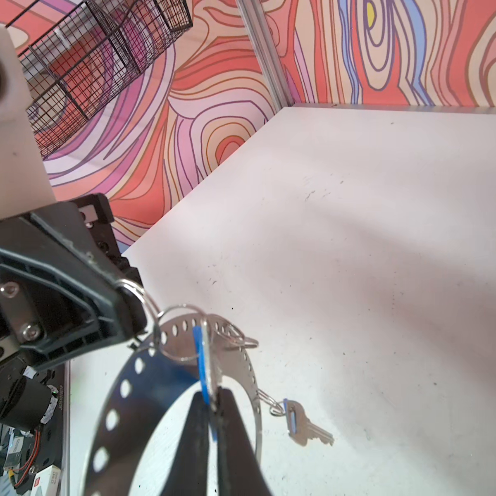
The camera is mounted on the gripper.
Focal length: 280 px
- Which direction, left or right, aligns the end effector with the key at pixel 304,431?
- right
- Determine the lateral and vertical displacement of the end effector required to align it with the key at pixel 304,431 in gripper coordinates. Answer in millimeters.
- right 89 millimeters, down 162 millimeters
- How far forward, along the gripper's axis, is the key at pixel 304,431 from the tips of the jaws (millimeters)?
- ~89 millimeters
